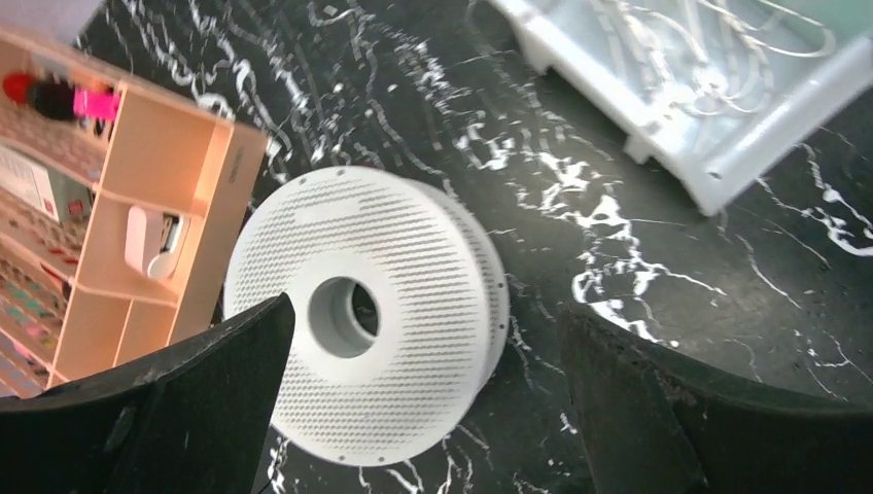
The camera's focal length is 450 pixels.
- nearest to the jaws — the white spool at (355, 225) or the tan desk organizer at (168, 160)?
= white spool
